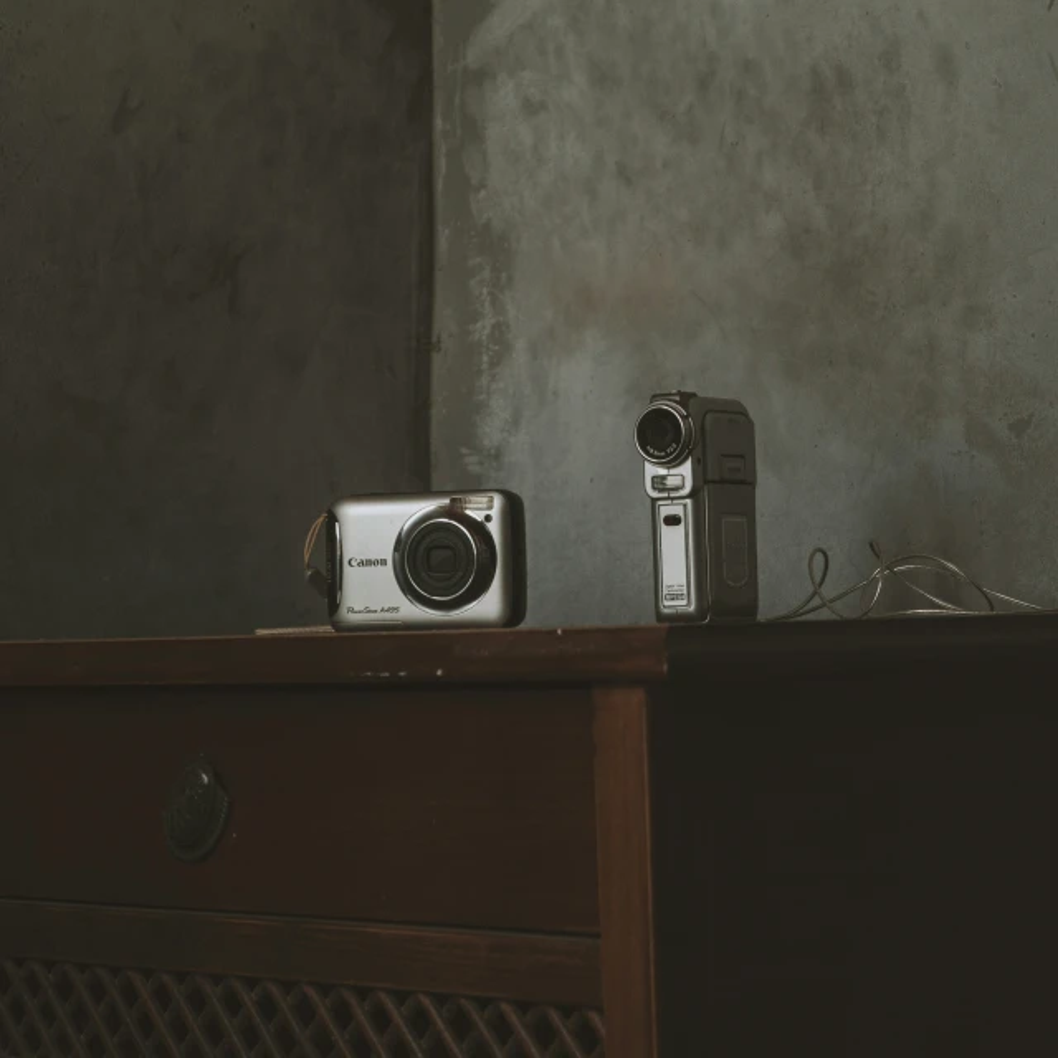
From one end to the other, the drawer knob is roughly 43 millimeters.
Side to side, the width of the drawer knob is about 25 millimeters.
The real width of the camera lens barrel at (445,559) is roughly 45 millimeters.
